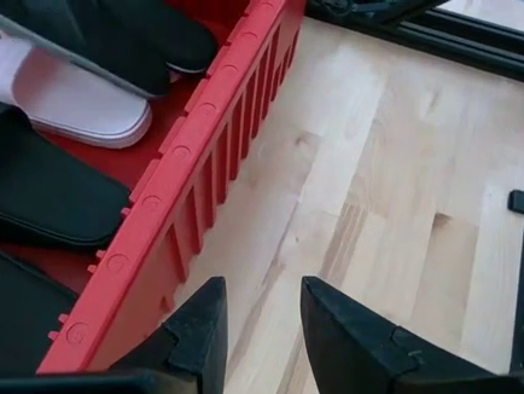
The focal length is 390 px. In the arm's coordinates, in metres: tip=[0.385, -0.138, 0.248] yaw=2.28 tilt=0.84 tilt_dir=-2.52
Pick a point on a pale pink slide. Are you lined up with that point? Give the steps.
Pale pink slide: at (51, 88)
Spot straight below the gripper: (213, 382)
Gap right in the picture ≈ -0.185 m
Gap up in the picture ≈ 0.292 m
Picture right, in the arm's axes = (cos(yaw), sin(yaw)) = (cos(2.28), sin(2.28)) = (-0.651, 0.759)
Picture up, in the arm's axes = (-sin(yaw), cos(yaw)) = (-0.759, -0.651)
Move = gap right × picture right + gap up × picture up = -0.185 × (-0.651, 0.759) + 0.292 × (-0.759, -0.651) = (-0.101, -0.331) m
Goal = tip + move = (0.385, -0.138) + (-0.101, -0.331) = (0.284, -0.469) m
Length of the move = √((-0.101)² + (-0.331)²) = 0.346 m
Lined up (within 0.02 m)? 0.346 ≥ 0.02, so no
